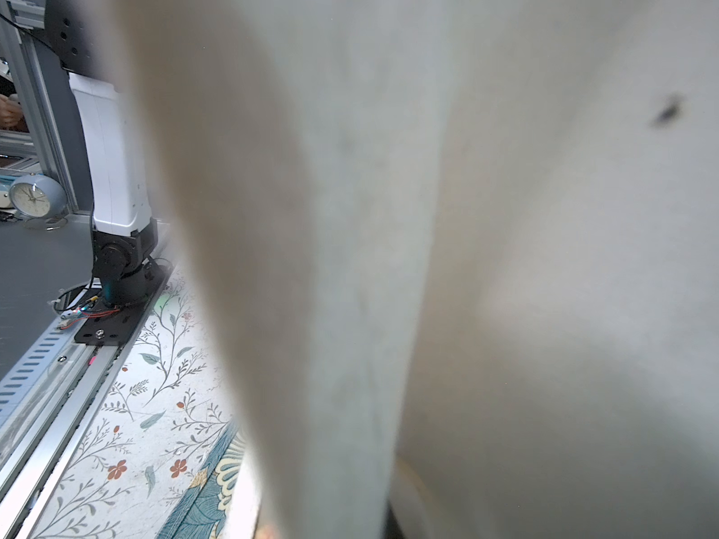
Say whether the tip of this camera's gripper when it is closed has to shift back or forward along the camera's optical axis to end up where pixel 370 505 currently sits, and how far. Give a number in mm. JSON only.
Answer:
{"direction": "back", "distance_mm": 31}

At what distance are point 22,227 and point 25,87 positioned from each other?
0.266 metres

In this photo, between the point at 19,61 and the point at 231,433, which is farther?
the point at 19,61

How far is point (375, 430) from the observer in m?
0.080

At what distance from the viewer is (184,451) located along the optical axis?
363mm

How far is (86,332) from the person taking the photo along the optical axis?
45.1cm

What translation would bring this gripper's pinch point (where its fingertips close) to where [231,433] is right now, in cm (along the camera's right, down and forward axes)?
(-16.6, 15.0, 29.6)

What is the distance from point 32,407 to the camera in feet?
1.184

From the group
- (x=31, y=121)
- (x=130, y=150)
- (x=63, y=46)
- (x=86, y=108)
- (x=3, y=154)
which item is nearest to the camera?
(x=63, y=46)

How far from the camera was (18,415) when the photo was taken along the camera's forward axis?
1.151 ft

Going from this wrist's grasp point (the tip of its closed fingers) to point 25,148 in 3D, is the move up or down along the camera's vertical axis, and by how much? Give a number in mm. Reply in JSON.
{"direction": "up", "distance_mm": 389}

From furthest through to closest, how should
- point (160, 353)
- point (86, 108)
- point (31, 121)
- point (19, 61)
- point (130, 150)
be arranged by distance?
point (31, 121)
point (19, 61)
point (160, 353)
point (130, 150)
point (86, 108)

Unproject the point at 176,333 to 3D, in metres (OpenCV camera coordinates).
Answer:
(-0.306, 0.099, 0.493)

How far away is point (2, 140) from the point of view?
0.875 metres

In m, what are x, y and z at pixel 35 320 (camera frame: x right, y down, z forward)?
(-0.509, 0.076, 0.453)

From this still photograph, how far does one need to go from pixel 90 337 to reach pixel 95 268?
0.327 ft

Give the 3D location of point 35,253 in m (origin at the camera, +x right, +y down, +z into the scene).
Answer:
(-0.640, -0.030, 0.567)

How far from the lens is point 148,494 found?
12.71 inches

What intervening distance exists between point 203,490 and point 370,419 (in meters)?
0.367

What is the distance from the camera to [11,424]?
1.121 feet

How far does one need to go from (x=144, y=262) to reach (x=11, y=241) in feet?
1.145

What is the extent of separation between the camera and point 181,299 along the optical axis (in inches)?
21.86

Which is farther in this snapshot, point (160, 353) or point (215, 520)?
point (160, 353)

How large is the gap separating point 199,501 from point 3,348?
0.365 metres

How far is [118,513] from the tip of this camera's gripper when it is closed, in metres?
0.373

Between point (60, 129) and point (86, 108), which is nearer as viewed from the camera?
point (86, 108)

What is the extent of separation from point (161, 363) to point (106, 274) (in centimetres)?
15.8
